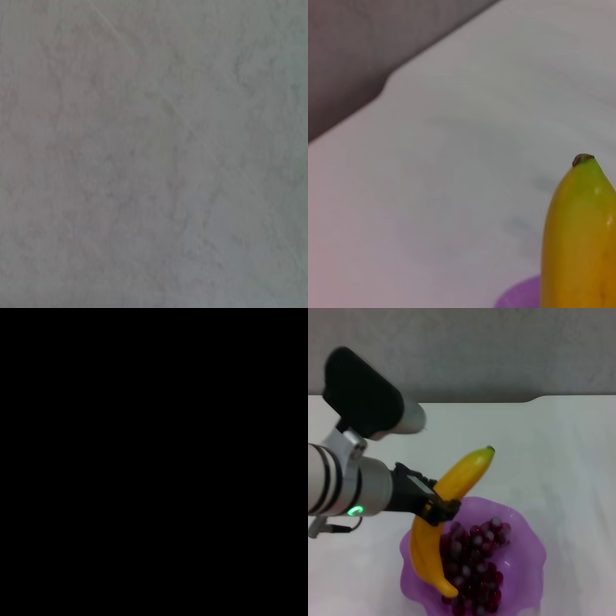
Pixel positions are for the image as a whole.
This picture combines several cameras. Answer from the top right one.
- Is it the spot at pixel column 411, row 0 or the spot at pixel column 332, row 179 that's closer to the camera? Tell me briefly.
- The spot at pixel column 332, row 179 is in front.
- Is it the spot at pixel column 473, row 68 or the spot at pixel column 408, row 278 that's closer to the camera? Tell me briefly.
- The spot at pixel column 408, row 278 is in front.
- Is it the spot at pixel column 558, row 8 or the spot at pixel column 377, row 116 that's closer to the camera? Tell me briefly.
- The spot at pixel column 377, row 116 is in front.
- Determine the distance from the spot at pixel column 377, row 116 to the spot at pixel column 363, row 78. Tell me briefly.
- It comes to 73 mm.
